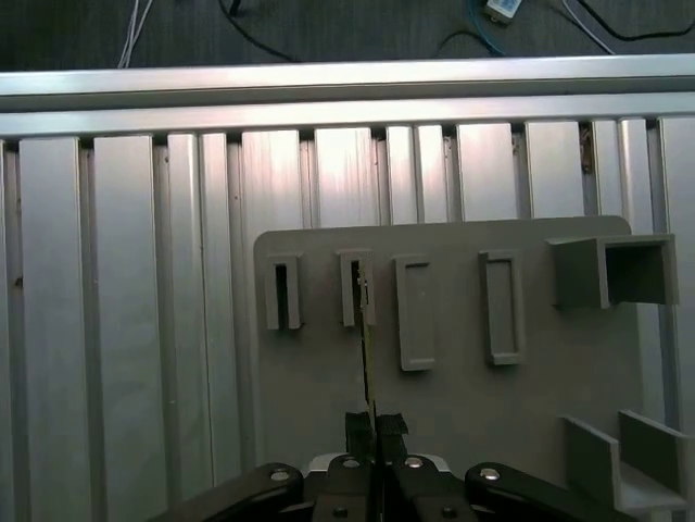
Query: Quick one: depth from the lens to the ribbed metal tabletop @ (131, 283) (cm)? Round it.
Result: 23 centimetres
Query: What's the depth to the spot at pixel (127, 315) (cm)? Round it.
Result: 23 centimetres
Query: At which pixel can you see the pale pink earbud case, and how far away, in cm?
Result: There isn't a pale pink earbud case in this view.
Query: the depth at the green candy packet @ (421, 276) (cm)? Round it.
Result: I can't answer that: there isn't a green candy packet in the photo.
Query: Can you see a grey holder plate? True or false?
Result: true
